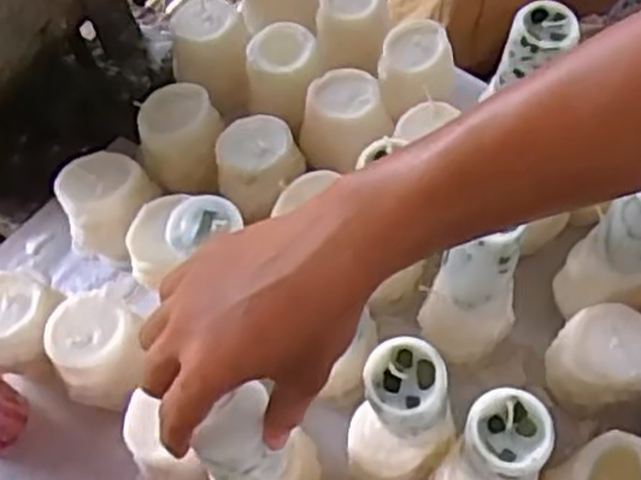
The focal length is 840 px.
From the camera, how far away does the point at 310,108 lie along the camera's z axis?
2.301 ft

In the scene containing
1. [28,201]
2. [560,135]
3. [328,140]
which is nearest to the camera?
[560,135]

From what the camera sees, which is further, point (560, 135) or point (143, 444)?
point (143, 444)

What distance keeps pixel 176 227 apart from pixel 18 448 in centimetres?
26.3

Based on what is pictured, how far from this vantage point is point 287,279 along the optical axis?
0.415 metres

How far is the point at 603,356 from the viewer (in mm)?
594

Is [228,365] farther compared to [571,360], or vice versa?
[571,360]

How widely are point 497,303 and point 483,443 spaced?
14.3 centimetres

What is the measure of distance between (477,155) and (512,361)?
31.9 centimetres

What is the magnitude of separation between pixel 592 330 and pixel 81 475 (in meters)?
0.413

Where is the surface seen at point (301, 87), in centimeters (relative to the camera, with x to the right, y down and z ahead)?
(-1.5, -13.5, 72.9)

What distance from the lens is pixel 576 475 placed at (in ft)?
1.789

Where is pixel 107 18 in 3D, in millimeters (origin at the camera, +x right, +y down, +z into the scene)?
(-207, -219, 828)

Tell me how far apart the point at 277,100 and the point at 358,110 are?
0.306 feet

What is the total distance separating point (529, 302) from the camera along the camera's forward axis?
0.695m

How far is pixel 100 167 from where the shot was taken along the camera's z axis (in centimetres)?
69.0

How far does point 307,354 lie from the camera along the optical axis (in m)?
0.434

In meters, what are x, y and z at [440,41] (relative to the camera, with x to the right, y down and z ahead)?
(0.106, -0.175, 0.719)

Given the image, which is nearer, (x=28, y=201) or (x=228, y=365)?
(x=228, y=365)

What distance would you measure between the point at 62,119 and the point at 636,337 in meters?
0.531

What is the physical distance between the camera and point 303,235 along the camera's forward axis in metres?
0.421

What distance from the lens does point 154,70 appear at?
0.838 meters

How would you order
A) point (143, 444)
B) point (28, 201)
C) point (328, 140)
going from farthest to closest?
point (28, 201)
point (328, 140)
point (143, 444)
